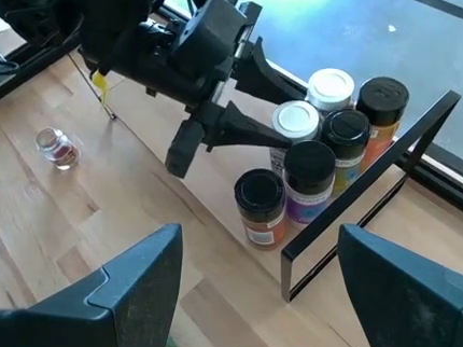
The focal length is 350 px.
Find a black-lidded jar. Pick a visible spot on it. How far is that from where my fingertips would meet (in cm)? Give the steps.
Where the fingertips would meet: at (263, 237), depth ~ 10.9 cm
Black-lidded jar: at (310, 158), depth ~ 30.6 cm
Ahead = object depth - fingertip depth = 30.6 - 10.9 = 19.7 cm
Right of the fingertips ~ 6.0 cm
Down from the fingertips ~ -3.6 cm
Total distance = sqrt(ahead**2 + right**2 + down**2) = sqrt(19.7**2 + 6.0**2 + (-3.6)**2) = 20.9 cm
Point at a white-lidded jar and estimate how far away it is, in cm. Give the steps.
Position in the image: (332, 83)
Edge pixels: (313, 73), (347, 107)
Size in pixels = sqrt((347 - 313)**2 + (107 - 73)**2) = 48 px
Physical size ~ 4.9 cm
Distance = focal length * physical size / size in pixels = 350 * 4.9 / 48 = 35.7 cm
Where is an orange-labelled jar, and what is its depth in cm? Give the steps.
Position in the image: (260, 186)
Edge pixels: (240, 209), (285, 208)
Size in pixels = sqrt((285 - 240)**2 + (209 - 208)**2) = 45 px
Physical size ~ 4.1 cm
Distance = focal length * physical size / size in pixels = 350 * 4.1 / 45 = 31.9 cm
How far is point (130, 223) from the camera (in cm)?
47.6
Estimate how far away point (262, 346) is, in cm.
37.9
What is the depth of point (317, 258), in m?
0.38
